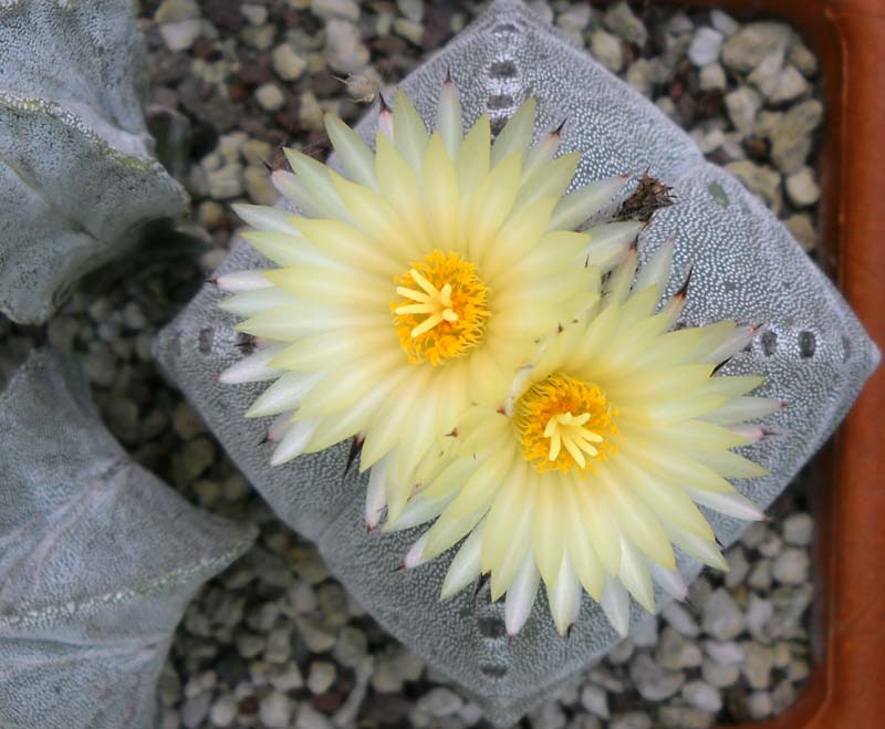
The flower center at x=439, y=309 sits 6.9 in from the camera.
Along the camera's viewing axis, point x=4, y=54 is 8.3 in out.
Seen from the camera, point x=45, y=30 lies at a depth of 8.6 in.
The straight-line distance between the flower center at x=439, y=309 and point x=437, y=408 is 0.5 in.
